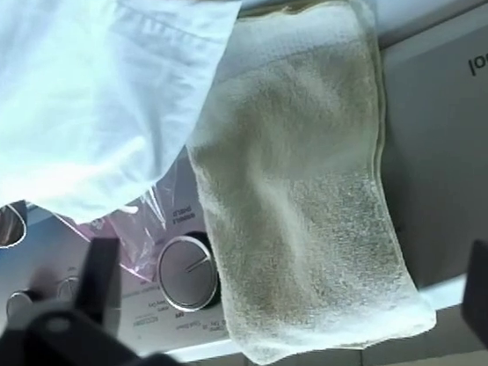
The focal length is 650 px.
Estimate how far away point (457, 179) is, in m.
0.446
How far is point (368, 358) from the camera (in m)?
0.748
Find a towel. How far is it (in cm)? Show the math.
Position in the image: (305, 172)
Endpoints: (264, 8), (335, 347)
Size in the image = sqrt((335 - 264)^2 + (347 - 8)^2) = 346 px
True size: about 26.9 cm
Distance = focal length * true size / size in the image = 650 * 26.9 / 346 = 50.5 cm
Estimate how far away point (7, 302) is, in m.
0.717
